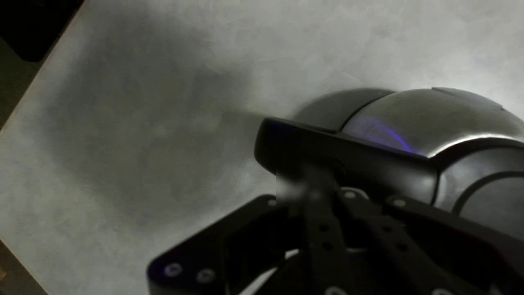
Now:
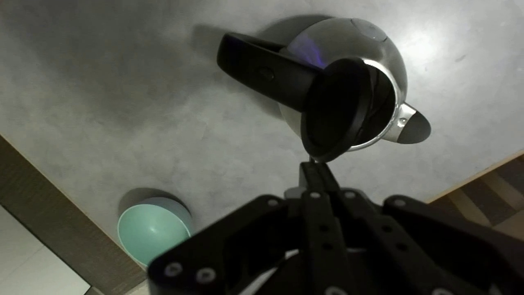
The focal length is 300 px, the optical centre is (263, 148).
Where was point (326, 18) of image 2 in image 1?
[387, 92]
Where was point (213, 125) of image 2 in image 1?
hidden
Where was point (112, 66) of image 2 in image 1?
[131, 164]
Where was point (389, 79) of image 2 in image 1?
out of view
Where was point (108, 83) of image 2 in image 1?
[126, 183]
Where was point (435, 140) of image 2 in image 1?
out of view
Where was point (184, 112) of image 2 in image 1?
[213, 213]
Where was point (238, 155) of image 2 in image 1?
hidden
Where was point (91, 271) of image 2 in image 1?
out of view
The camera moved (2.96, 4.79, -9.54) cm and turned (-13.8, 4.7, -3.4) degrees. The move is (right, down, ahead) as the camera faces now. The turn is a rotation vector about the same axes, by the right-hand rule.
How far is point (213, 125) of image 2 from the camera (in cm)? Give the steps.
Same point in image 1: hidden, so can't triangulate
Depth by eye ≈ 53.6 cm
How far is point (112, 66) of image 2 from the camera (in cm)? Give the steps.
Same point in image 1: (131, 164)
Lens distortion: small
With the camera's turn undone = (131, 164) rotated by (13.8, -4.7, 3.4) degrees = (99, 81)
Disparity in y = 81 − 66 = 15 px
Pixels from centre = 81 − 148 = -67 px
Depth = (focal length × move down − pixels from centre × move ahead) / disparity = (300 × 4.79 − (-67) × (-9.54)) / 15 = (1437 − 639.18) / 15 = 797.82 / 15 = 53.2 cm
